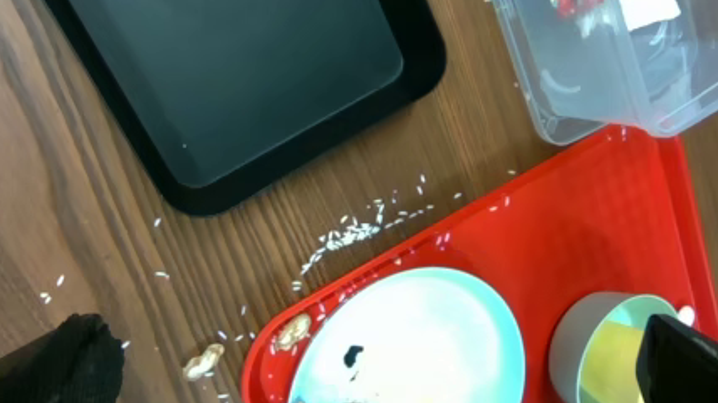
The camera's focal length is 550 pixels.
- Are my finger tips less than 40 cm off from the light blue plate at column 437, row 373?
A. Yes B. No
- A
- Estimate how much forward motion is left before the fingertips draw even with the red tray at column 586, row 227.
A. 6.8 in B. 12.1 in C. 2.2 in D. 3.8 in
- B
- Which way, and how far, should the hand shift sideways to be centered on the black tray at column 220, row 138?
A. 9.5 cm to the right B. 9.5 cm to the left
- B
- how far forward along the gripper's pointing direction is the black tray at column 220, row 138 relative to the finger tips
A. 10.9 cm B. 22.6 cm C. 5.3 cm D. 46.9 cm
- B
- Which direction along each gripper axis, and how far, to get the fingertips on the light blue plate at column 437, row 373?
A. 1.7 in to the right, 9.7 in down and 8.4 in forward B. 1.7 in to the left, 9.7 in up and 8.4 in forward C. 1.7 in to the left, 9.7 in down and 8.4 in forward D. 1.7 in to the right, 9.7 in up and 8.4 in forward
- A
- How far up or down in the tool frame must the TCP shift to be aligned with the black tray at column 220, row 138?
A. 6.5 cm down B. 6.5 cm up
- A
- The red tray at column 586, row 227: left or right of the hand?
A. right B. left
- A
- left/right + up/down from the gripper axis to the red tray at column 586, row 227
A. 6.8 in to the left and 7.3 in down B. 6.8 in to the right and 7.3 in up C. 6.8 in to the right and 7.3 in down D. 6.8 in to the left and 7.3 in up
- C
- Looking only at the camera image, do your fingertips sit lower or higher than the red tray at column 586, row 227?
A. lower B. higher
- A
